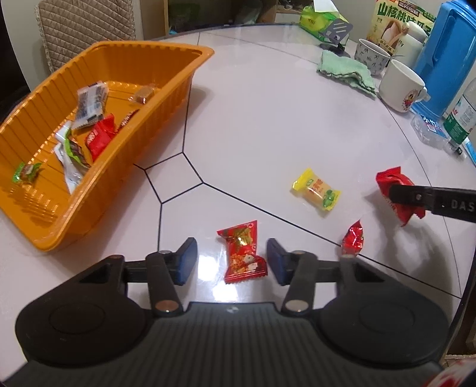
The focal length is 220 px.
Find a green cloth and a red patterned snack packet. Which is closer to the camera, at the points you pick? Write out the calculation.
Green cloth: pixel (354, 73), depth ≈ 32.6 cm
Red patterned snack packet: pixel (245, 265), depth ≈ 15.9 cm
Comparison: 15.9 < 32.6
Answer: red patterned snack packet
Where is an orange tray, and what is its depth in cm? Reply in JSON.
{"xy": [109, 58], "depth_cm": 26.4}
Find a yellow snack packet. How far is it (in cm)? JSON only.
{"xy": [313, 188], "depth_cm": 20.2}
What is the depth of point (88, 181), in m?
0.124
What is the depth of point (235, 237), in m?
0.167
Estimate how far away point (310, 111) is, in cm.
28.8
